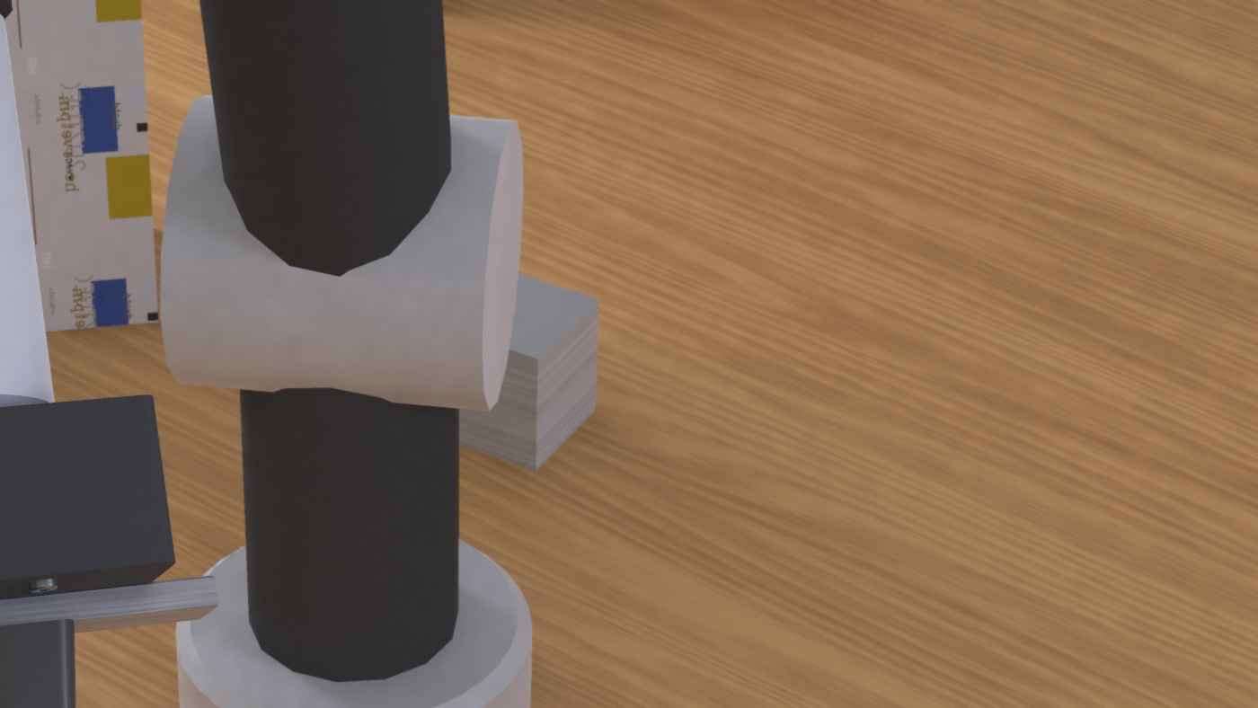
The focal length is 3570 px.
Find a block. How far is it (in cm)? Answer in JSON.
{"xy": [540, 377], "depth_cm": 107.4}
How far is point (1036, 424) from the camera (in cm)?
112.0
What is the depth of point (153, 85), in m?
1.279
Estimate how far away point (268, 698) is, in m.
0.945
